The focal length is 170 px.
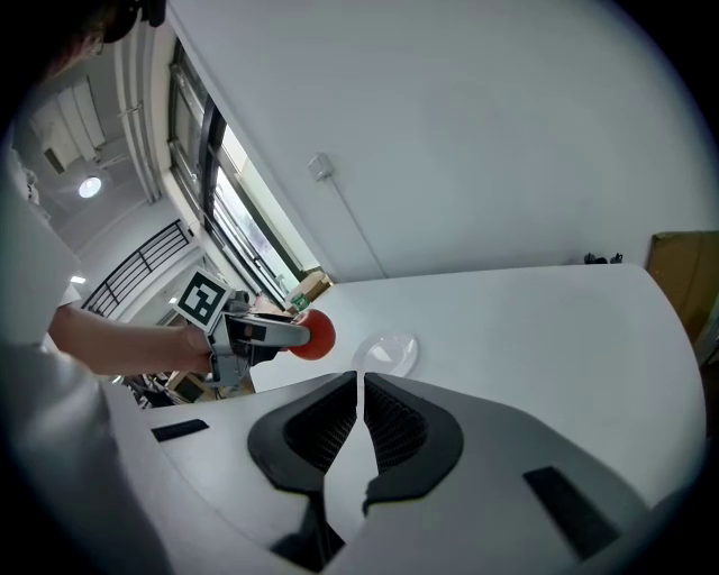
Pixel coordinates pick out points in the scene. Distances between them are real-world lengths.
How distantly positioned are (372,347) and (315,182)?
2.055 feet

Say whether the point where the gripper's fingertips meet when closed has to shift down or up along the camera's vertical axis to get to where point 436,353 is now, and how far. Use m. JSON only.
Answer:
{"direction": "down", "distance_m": 0.065}

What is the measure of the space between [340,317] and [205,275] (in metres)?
0.433

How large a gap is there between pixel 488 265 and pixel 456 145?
1.188 ft

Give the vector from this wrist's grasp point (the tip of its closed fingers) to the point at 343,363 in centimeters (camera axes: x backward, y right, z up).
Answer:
(-28.2, -3.7, -12.8)

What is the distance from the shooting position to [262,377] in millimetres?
506

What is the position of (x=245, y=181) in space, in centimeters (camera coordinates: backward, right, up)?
(-120.6, -104.7, 96.7)

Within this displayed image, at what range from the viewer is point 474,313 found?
301mm

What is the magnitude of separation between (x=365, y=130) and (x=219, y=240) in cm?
331.3

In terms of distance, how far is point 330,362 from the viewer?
0.416 meters

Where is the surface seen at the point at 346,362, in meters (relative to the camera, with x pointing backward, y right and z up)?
(-0.386, -0.036, -0.176)

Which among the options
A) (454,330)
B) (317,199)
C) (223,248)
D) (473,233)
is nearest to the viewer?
(454,330)

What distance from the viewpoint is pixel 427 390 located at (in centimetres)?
7.2

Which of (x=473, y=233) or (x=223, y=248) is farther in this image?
(x=223, y=248)

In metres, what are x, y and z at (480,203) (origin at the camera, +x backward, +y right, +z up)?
(-0.378, 0.322, 0.230)

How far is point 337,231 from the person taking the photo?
27.57 inches

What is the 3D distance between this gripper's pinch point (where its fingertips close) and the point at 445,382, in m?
0.210

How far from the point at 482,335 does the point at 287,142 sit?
87.5cm

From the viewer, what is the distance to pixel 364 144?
0.422 metres

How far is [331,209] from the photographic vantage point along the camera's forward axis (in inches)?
25.16

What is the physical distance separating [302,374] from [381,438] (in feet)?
1.365

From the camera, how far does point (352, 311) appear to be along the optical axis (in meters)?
0.565

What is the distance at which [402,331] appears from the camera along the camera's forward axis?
370 mm

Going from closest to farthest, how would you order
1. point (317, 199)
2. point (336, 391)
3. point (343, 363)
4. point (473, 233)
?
point (336, 391) → point (343, 363) → point (473, 233) → point (317, 199)

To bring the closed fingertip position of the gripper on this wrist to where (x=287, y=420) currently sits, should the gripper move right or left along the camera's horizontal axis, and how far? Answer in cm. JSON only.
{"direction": "left", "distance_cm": 2.0}

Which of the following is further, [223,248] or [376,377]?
[223,248]

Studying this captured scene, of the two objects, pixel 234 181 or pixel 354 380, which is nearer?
pixel 354 380
